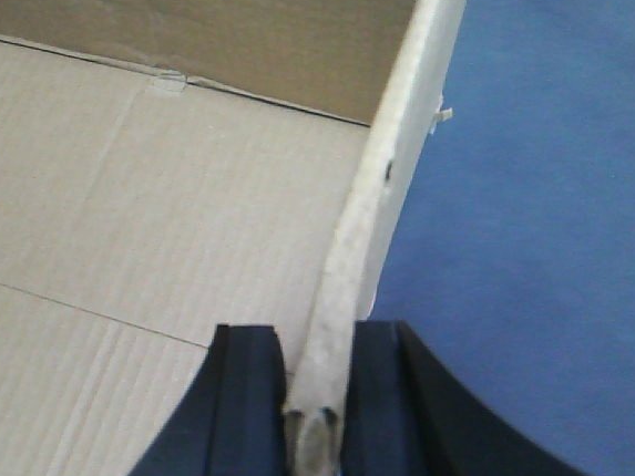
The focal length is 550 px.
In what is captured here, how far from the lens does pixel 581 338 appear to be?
49.4 cm

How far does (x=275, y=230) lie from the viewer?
11.96 inches

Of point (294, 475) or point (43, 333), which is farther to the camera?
point (43, 333)

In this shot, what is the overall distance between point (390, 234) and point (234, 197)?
11.1 centimetres

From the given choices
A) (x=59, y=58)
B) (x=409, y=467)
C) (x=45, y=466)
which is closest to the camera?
(x=409, y=467)

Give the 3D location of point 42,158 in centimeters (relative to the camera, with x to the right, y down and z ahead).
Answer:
(-16.2, -4.7, 32.1)

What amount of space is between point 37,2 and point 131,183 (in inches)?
4.40

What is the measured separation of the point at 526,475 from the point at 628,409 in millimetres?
477

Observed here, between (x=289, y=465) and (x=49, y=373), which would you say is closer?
(x=289, y=465)

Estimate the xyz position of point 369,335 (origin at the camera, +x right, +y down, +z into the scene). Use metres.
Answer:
(0.009, 0.018, 0.100)

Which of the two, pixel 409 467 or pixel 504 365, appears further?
pixel 504 365

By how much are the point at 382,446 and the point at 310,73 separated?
0.248 meters

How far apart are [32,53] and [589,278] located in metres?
0.488

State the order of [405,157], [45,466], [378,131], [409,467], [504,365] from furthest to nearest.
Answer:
[504,365] > [45,466] > [405,157] > [378,131] > [409,467]

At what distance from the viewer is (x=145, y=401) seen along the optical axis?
274 mm

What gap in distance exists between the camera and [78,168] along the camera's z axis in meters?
0.319

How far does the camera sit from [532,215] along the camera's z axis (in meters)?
0.542

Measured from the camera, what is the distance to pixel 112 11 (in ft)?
0.959

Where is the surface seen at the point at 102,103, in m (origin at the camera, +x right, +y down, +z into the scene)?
(-0.131, -0.082, 0.331)

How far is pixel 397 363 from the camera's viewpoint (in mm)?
95

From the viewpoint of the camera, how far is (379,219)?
0.118m

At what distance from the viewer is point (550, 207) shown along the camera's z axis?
1.802ft

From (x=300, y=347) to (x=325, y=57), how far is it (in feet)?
0.494
